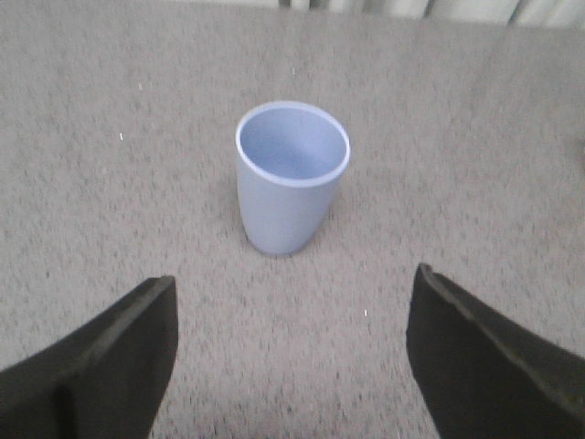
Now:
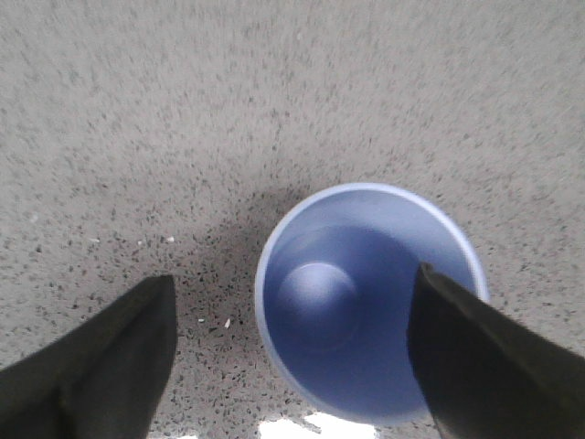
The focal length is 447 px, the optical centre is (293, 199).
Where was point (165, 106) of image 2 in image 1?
[190, 127]
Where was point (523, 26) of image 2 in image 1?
[412, 106]
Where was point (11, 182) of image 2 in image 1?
[93, 154]
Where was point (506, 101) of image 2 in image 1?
[401, 140]
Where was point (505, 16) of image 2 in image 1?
[400, 101]
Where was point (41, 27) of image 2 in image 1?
[122, 87]
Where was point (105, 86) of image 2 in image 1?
[156, 115]
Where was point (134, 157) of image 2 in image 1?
[169, 148]
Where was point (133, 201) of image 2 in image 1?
[165, 169]
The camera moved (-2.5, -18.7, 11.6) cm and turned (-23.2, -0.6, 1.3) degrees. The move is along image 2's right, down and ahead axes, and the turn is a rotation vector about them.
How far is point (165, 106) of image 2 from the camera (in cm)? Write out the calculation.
Same point in image 1: (190, 127)
Lens distortion: small
With the camera's turn undone = (190, 127) rotated by (23.2, 0.6, -1.3) degrees = (174, -81)
Parallax in y = -81 − 106 = -187 px
Pixels from centre = -81 − 199 = -280 px
Depth = (focal length × move down − pixels from centre × move ahead) ÷ parallax = (447 × (-18.7) − (-280) × 11.6) ÷ (-187) = (-8358.9 − (-3248)) ÷ (-187) = -5110.9 ÷ (-187) = 27.3 cm
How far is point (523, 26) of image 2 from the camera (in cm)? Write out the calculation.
Same point in image 1: (412, 106)
Lens distortion: small
With the camera's turn undone = (412, 106) rotated by (23.2, 0.6, -1.3) degrees = (436, -118)
Parallax in y = -118 − 26 = -144 px
Pixels from centre = -118 − 199 = -317 px
Depth = (focal length × move down − pixels from centre × move ahead) ÷ parallax = (447 × (-18.7) − (-317) × 11.6) ÷ (-144) = (-8358.9 − (-3677.2)) ÷ (-144) = -4681.7 ÷ (-144) = 32.5 cm
